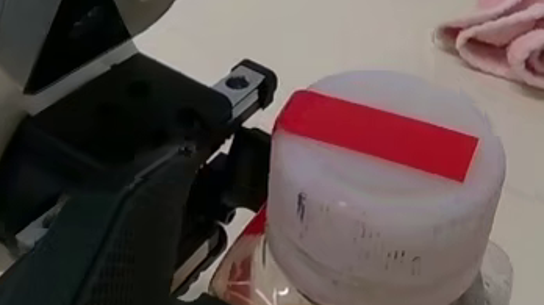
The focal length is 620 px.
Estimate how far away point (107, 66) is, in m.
0.155
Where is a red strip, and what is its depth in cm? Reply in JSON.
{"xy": [422, 146], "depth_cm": 10.6}
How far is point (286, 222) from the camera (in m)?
0.112
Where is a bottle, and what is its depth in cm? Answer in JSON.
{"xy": [371, 263], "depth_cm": 10.3}
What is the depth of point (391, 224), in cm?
9.8
